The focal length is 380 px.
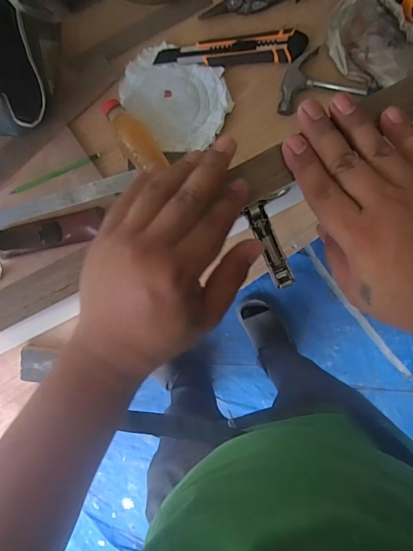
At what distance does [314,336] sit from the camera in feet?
4.003

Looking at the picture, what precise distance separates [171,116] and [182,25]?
14.0cm

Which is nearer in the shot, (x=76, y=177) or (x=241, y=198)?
(x=241, y=198)

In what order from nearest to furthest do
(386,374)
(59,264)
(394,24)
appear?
(59,264)
(394,24)
(386,374)

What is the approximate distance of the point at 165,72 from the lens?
60.0 cm

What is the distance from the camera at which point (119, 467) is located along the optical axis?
1351 mm

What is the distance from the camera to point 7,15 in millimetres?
508

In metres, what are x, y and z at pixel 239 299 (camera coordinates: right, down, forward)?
(0.107, 0.076, 1.231)

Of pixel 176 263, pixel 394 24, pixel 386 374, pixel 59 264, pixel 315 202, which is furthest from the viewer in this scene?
pixel 386 374

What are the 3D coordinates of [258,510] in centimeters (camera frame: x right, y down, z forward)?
(3.4, 15.5, 25.2)

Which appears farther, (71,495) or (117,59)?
(117,59)

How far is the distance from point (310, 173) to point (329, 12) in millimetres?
460

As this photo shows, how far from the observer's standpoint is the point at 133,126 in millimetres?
587

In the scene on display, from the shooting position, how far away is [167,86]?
600mm

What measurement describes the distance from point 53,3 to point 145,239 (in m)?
0.590

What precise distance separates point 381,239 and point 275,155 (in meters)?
0.098

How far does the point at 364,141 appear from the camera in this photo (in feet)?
0.812

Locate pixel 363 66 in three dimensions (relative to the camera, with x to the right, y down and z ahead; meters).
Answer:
(0.229, -0.305, 0.560)

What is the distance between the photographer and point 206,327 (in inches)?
10.00

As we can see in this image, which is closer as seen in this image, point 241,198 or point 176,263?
point 176,263

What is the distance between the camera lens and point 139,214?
24.2 cm

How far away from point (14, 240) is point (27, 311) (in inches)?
14.36

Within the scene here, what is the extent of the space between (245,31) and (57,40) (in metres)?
0.307
